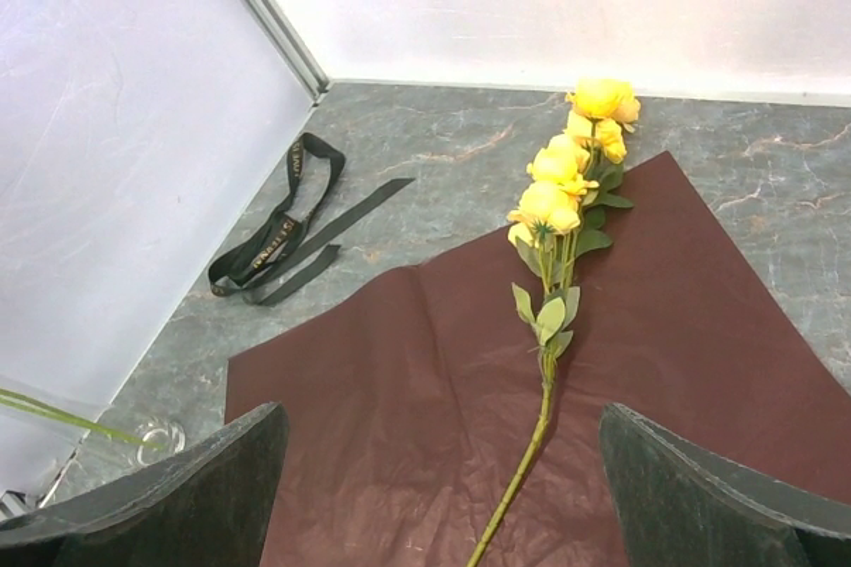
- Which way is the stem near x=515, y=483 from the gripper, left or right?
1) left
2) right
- 2) right
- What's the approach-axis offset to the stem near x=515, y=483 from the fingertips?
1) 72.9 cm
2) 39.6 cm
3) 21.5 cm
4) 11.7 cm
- 4) 11.7 cm
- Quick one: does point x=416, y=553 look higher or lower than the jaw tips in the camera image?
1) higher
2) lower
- 2) lower
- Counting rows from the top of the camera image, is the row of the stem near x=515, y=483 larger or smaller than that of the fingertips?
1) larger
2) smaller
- 1) larger
